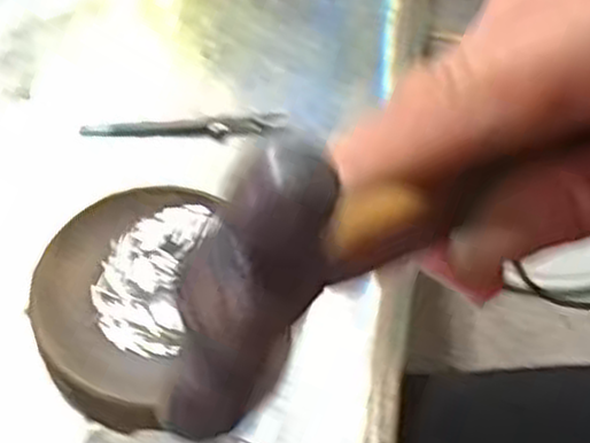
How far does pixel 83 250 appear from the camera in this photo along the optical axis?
396mm

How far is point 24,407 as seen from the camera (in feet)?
1.158

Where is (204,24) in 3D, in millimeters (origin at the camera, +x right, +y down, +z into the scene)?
(-52, -114, 494)

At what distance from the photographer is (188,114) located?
17.72 inches

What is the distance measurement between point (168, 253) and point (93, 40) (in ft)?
0.491

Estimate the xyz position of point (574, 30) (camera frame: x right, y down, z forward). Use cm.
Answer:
(4.9, -3.4, 16.1)

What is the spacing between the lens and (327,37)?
500 millimetres

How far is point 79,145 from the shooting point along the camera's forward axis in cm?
43.4

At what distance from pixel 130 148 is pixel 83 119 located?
0.031m

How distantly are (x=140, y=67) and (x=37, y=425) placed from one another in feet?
0.676

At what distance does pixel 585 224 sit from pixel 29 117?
13.09 inches

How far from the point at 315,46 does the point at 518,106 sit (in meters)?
0.341

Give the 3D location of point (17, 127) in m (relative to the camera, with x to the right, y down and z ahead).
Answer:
(-0.145, -0.049, 0.438)

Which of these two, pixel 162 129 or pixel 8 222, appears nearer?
pixel 8 222

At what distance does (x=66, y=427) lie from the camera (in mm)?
351

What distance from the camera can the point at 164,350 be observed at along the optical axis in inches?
14.67

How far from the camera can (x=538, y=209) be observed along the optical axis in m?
0.178

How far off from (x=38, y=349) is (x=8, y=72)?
0.568 ft

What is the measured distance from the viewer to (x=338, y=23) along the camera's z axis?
1.666 feet
